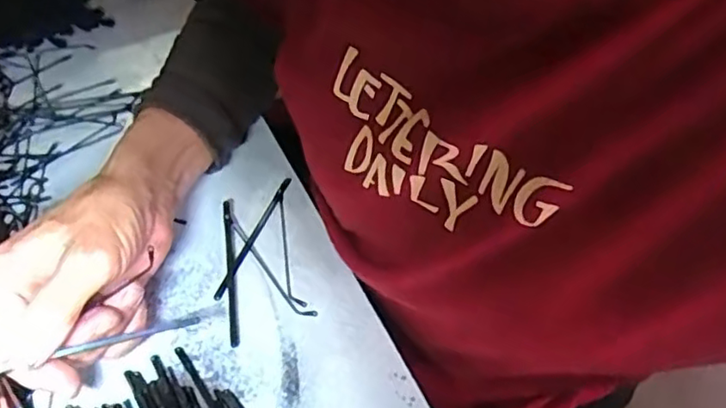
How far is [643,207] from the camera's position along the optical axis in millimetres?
212

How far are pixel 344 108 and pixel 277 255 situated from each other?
13.0 centimetres

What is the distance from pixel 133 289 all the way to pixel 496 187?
18.6 centimetres

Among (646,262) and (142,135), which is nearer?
(646,262)

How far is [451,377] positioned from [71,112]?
32.3 centimetres

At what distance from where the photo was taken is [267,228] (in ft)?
1.32

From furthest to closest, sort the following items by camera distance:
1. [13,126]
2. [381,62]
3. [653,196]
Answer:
[13,126] > [381,62] > [653,196]

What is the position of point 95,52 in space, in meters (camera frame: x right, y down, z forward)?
(-0.214, -0.122, 0.503)

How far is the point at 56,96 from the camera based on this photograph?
0.46 meters

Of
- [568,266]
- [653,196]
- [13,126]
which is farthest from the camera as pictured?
[13,126]

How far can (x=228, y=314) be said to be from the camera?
362mm

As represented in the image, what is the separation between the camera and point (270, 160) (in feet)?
1.45

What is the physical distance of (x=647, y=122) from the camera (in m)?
0.20

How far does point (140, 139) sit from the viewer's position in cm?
35.9

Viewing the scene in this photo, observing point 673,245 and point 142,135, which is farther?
point 142,135

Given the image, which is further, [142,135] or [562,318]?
[142,135]

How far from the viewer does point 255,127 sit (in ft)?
1.50

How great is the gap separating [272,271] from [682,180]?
248 millimetres

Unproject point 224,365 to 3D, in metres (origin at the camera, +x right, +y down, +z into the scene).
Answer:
(-0.076, 0.089, 0.345)

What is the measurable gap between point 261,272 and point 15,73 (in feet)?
0.85

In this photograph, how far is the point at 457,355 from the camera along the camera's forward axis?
335mm

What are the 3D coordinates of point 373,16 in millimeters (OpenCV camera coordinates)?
(5, -80, 268)

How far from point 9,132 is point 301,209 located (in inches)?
8.18
